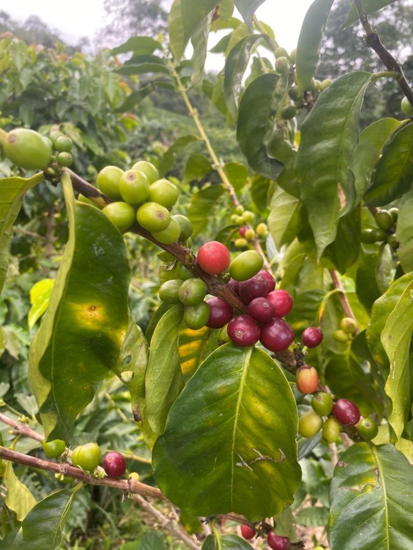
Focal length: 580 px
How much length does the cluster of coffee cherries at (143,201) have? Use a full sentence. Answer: From one end to the other, the cluster of coffee cherries at (143,201) is roughly 0.044m.
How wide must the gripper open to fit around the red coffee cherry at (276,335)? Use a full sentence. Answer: A grasp on the red coffee cherry at (276,335) requires a jaw opening of about 0.015m.
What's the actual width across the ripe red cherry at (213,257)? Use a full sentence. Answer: From the image, the width of the ripe red cherry at (213,257) is estimated at 0.014m.
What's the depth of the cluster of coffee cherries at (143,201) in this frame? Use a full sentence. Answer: From the lens, the cluster of coffee cherries at (143,201) is about 0.229m away.
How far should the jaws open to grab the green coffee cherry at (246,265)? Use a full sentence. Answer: To fit around the green coffee cherry at (246,265), the fingers should spread 0.011m.
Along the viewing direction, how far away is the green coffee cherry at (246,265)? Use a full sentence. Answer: Along the camera's viewing axis, the green coffee cherry at (246,265) is 0.250m out.
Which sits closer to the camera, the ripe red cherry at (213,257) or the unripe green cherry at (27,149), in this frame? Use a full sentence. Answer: Looking at the ripe red cherry at (213,257) and the unripe green cherry at (27,149), the camera sits closer to the unripe green cherry.
